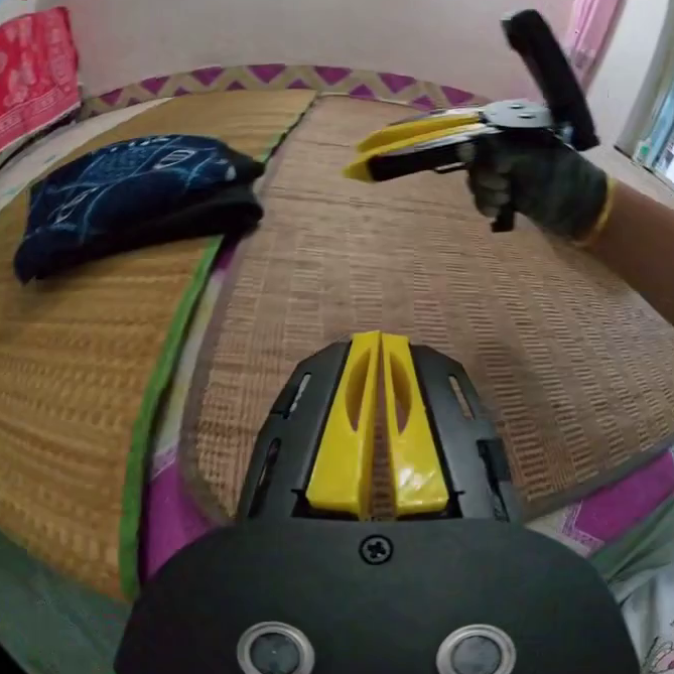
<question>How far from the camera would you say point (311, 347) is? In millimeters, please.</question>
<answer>296 mm</answer>
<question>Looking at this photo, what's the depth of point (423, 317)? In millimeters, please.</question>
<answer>321 mm</answer>
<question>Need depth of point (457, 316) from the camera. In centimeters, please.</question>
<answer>32 cm</answer>
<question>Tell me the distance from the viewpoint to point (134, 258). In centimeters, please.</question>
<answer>35 cm</answer>
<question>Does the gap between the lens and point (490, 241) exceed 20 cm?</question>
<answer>Yes</answer>
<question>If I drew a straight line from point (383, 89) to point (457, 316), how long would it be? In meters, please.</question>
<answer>2.21 m</answer>
